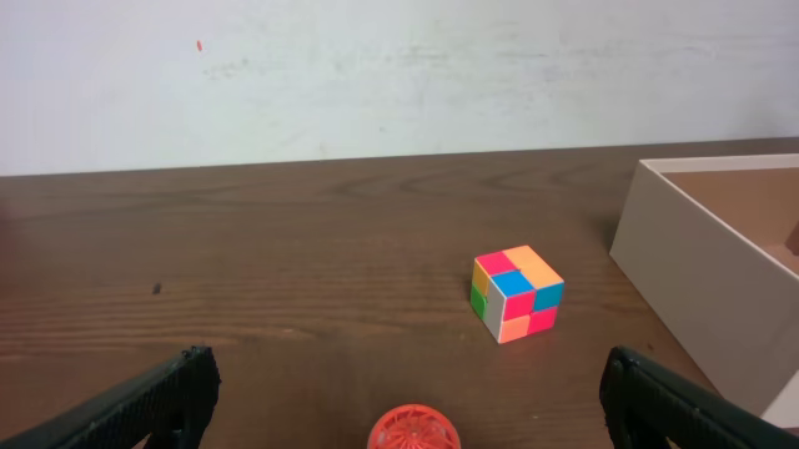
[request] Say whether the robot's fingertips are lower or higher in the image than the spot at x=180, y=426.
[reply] Higher
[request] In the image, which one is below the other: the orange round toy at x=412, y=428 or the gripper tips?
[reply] The orange round toy at x=412, y=428
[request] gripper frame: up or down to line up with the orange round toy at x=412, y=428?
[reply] Down
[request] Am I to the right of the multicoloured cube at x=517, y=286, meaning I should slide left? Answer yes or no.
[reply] No
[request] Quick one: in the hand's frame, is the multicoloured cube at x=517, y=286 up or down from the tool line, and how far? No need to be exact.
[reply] Down 10 centimeters
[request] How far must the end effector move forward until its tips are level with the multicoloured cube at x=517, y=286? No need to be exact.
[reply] Approx. 17 centimeters
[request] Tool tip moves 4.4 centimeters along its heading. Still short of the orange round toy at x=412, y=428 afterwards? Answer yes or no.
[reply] Yes
